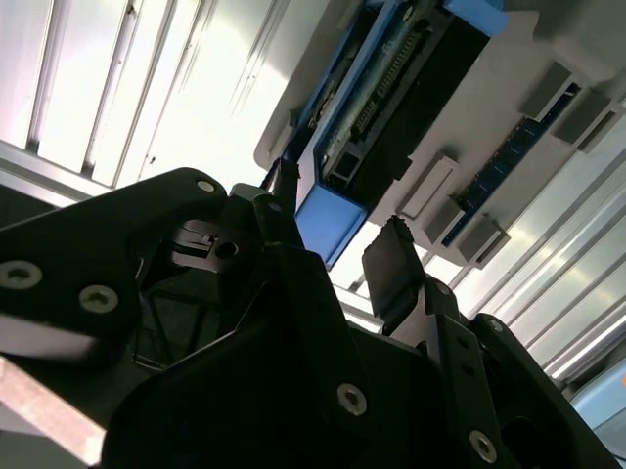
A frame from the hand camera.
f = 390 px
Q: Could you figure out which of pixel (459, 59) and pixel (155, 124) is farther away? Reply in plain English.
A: Farther: pixel (155, 124)
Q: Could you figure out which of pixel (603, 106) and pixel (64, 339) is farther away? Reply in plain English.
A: Farther: pixel (603, 106)
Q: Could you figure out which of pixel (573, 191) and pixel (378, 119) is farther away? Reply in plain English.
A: Farther: pixel (573, 191)
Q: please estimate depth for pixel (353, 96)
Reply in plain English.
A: Close to 0.146 m.
